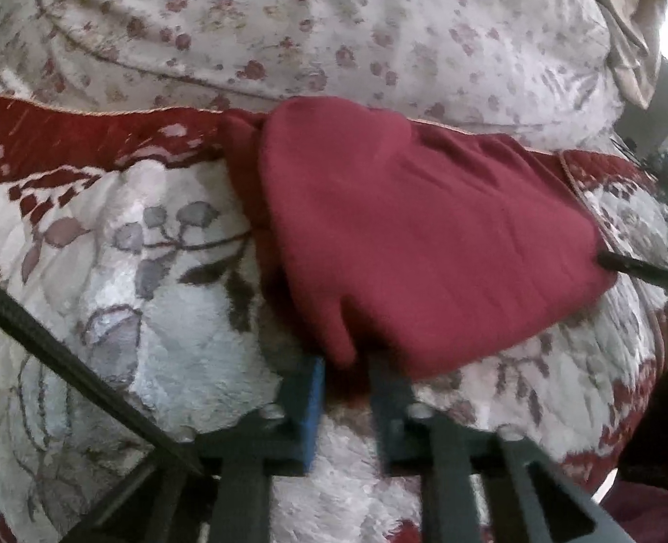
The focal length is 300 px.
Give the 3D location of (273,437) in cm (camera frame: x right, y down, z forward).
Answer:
(-1.6, 4.4, 6.9)

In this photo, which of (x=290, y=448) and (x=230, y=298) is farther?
(x=230, y=298)

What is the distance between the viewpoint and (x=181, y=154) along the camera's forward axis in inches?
8.49

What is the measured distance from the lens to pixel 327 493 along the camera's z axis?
0.106 metres

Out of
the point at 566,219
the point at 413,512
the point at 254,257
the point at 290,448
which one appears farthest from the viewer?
the point at 566,219

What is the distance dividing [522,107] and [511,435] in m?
0.560

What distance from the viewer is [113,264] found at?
0.448ft

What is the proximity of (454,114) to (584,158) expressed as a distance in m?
0.375

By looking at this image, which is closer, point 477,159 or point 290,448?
point 290,448

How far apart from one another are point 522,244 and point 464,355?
11.2 centimetres

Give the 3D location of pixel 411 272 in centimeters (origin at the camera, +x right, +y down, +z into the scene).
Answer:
(3.9, 0.1, 14.4)

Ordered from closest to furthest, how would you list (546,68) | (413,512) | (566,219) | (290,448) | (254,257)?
1. (290,448)
2. (413,512)
3. (254,257)
4. (566,219)
5. (546,68)

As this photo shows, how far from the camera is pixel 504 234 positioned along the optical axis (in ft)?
0.621

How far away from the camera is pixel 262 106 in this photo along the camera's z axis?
307 mm

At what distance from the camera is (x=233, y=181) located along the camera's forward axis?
7.37 inches

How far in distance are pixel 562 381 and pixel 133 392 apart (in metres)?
0.277

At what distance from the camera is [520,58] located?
1.183ft

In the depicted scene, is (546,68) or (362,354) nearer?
(362,354)

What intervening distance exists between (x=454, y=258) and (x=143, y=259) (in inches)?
7.14

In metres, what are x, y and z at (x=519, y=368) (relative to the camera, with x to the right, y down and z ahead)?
(0.125, 0.065, 0.164)

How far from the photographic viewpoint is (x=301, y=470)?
62mm

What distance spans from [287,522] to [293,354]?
83 millimetres

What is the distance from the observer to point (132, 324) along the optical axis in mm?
125
